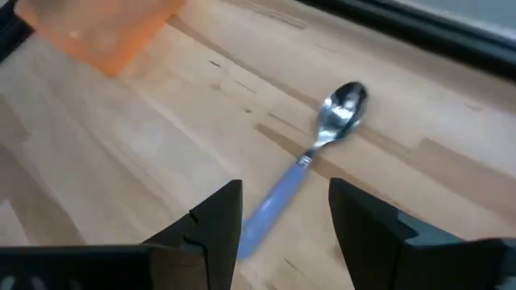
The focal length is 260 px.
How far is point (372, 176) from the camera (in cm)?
19.6
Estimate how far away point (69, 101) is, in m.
0.315
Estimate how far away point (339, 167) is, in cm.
20.5
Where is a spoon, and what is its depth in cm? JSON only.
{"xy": [343, 108], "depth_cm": 20.9}
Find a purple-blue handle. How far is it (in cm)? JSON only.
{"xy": [256, 225], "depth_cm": 20.0}
